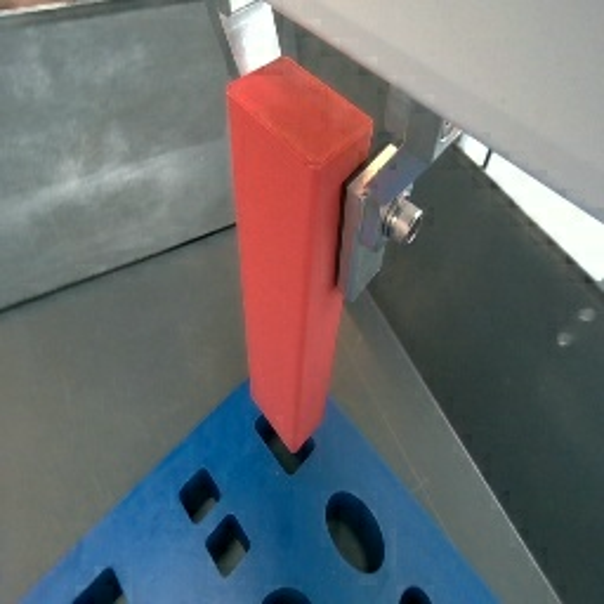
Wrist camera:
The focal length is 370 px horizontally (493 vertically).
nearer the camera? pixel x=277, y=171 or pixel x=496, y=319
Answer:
Pixel x=277, y=171.
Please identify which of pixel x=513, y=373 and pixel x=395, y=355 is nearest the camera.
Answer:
Pixel x=513, y=373.
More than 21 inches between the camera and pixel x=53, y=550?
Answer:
No.
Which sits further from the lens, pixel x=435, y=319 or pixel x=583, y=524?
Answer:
Pixel x=435, y=319.
